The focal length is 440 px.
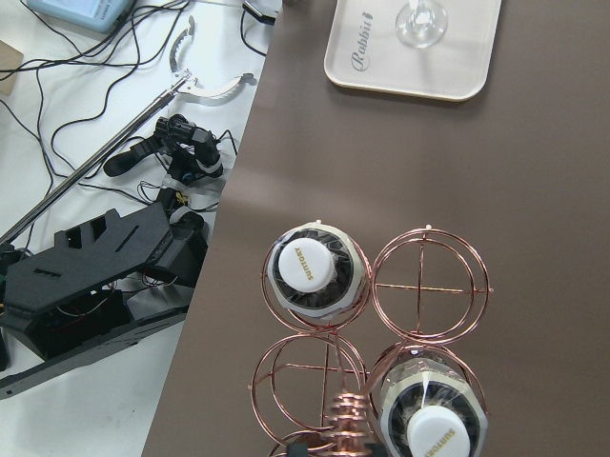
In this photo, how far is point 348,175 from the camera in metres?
0.617

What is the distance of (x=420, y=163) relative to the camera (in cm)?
59.7

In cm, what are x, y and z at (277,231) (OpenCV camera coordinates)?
(-3.9, 0.1, 63.0)

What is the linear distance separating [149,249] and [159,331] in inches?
7.75

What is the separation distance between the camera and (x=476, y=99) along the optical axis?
59.1 cm

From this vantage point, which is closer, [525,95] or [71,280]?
[525,95]

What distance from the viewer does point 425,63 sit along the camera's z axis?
2.004ft

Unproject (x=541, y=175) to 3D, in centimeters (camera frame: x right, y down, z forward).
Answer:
(29.9, -7.0, 56.1)

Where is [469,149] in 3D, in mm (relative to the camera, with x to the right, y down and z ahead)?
(216, -107, 585)

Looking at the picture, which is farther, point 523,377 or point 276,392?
point 276,392

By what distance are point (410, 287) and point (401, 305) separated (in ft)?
0.089

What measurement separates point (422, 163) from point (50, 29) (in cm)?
81.5

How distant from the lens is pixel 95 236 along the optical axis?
704mm

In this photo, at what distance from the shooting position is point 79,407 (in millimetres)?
777

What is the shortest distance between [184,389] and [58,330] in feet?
0.743

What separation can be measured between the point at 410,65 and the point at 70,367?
696 mm

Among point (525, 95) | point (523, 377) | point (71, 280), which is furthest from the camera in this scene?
point (71, 280)

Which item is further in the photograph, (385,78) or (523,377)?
(385,78)

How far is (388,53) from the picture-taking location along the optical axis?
62.4 cm

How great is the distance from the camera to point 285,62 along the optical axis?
25.93 inches

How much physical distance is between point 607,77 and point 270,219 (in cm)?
47.4

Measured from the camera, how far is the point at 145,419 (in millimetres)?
748

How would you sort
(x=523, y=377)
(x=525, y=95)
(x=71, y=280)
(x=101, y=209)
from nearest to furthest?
(x=523, y=377) < (x=525, y=95) < (x=71, y=280) < (x=101, y=209)
